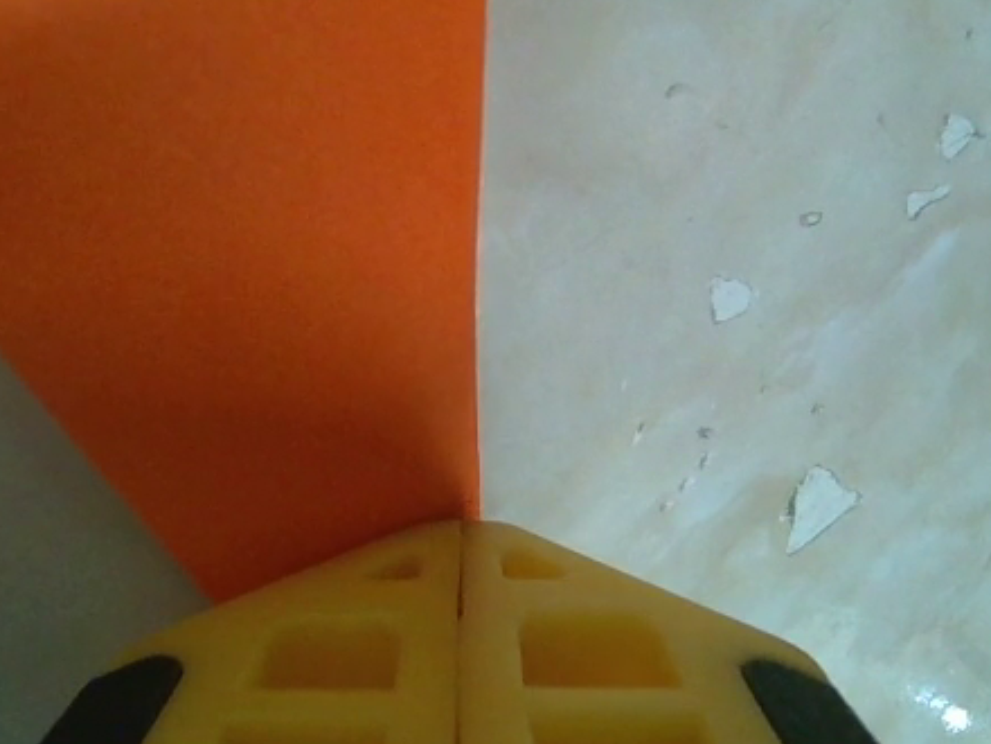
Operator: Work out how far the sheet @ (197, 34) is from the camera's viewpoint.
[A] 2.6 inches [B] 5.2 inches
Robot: [A]
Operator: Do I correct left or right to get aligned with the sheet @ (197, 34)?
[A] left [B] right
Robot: [A]
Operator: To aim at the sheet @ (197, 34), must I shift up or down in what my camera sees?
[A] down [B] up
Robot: [B]
